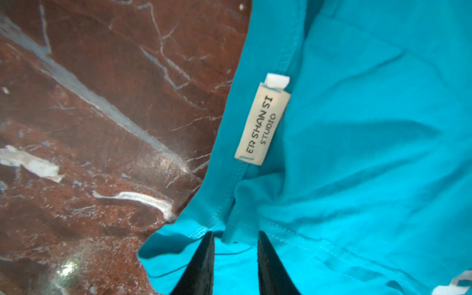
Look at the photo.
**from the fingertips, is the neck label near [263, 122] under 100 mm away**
Yep

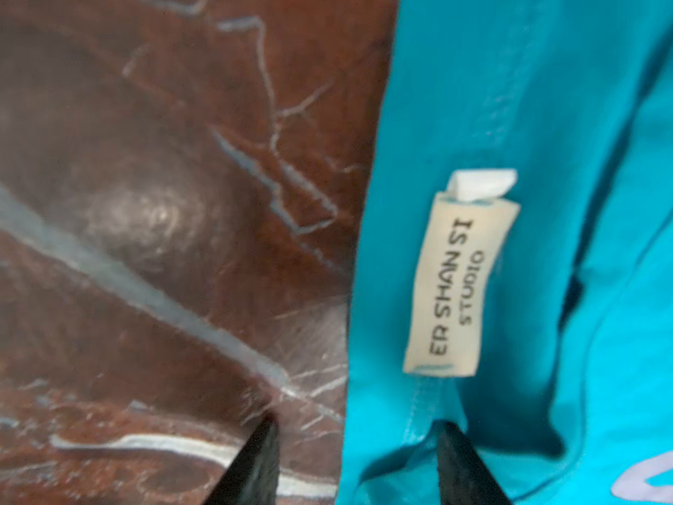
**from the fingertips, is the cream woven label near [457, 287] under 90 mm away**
Yep

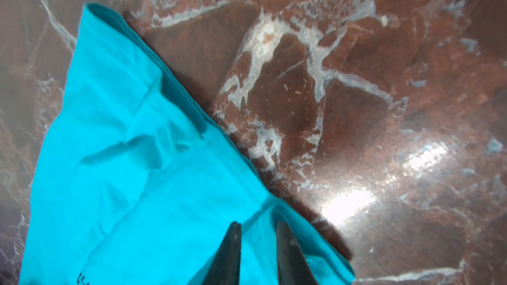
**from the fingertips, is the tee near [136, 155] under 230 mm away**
Yep

